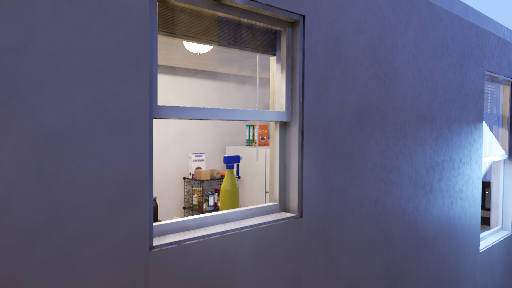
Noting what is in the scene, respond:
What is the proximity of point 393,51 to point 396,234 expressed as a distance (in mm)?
926

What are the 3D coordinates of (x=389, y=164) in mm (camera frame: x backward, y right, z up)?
(-2062, 661, -102)

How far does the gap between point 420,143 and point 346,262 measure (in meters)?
0.868

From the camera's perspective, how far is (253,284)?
143.2cm

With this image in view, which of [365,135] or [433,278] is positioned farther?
[433,278]

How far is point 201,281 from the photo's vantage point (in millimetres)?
1276

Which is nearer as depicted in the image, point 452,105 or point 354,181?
point 354,181

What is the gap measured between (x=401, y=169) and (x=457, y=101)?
825 mm

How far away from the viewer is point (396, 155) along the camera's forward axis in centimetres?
210.9

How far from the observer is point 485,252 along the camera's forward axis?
3.119m

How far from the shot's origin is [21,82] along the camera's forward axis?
91.4cm

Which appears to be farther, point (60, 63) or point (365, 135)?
point (365, 135)

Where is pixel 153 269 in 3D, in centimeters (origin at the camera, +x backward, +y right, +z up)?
(-115.8, -28.5, -34.9)

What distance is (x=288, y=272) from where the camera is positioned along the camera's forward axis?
155.8cm

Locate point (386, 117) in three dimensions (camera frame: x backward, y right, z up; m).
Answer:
(-2.026, 0.635, 0.129)

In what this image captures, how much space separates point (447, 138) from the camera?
2551 mm

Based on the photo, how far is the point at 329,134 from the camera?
1707 millimetres

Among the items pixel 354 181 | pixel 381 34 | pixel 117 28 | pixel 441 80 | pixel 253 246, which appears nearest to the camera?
pixel 117 28

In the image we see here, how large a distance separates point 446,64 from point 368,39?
0.883 metres

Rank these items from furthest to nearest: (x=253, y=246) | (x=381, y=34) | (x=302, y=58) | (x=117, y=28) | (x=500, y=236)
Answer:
(x=500, y=236) > (x=381, y=34) > (x=302, y=58) > (x=253, y=246) > (x=117, y=28)

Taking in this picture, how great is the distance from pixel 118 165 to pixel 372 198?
1.280m

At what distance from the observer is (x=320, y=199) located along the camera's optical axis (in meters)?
1.680

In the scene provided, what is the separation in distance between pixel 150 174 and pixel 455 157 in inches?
85.20
